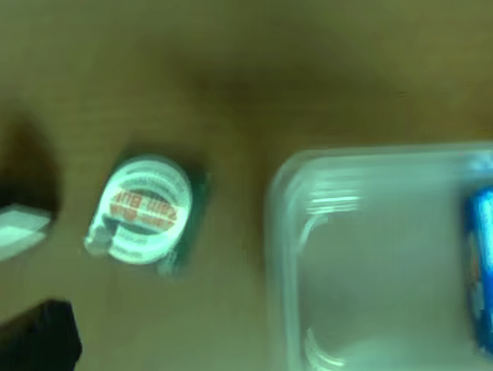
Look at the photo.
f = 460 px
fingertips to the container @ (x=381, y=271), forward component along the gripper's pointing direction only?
17.1 cm

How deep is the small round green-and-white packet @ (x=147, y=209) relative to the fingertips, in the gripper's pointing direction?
17.1 cm

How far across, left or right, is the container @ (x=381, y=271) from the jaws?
right: 6.3 cm

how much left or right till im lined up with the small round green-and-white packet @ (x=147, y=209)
left: 8.6 cm

